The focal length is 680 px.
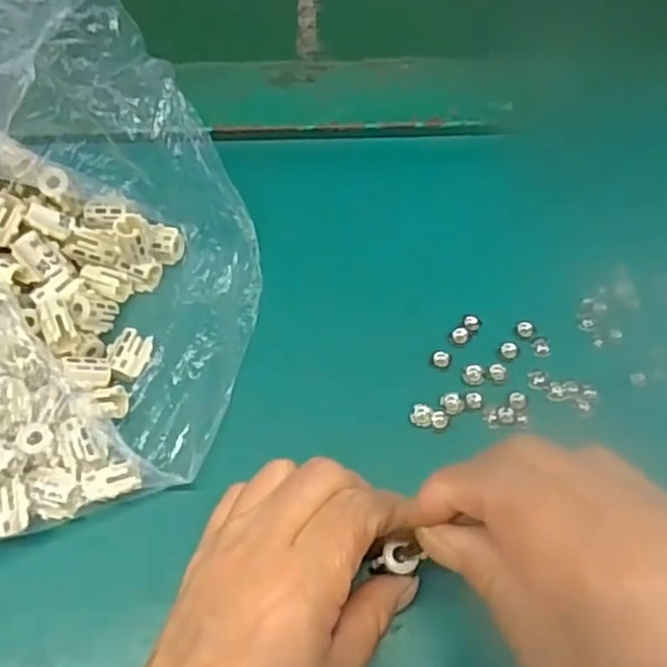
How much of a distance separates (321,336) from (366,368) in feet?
0.09

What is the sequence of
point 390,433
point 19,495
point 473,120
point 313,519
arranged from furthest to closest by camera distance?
1. point 473,120
2. point 390,433
3. point 19,495
4. point 313,519

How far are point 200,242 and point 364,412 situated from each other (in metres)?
0.12

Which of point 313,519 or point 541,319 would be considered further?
point 541,319

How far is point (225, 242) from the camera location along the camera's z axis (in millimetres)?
343

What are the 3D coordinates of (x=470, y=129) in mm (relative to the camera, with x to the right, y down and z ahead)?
(77, -115, 386)

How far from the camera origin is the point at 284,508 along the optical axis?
0.23 meters

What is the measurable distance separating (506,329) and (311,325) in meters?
0.09

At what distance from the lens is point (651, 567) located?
16.8 centimetres

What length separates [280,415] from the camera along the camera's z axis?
1.005 ft

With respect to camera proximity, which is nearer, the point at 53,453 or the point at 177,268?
the point at 53,453

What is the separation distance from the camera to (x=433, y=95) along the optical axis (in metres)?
0.40

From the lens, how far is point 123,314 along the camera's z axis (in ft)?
1.09

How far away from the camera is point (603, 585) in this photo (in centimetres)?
16.9

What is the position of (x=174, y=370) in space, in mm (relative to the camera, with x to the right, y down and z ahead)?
(-74, 17, 316)

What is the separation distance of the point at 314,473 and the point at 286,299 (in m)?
0.11

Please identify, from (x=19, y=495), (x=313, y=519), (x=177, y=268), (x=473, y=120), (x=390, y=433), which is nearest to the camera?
(x=313, y=519)

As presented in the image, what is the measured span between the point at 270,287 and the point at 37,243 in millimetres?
109

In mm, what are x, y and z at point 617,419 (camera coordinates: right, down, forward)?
(127, 39, 307)

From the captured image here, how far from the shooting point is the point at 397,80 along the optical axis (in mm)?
403

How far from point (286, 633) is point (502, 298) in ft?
0.64

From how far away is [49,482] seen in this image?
0.28 m

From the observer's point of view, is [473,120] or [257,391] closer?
[257,391]
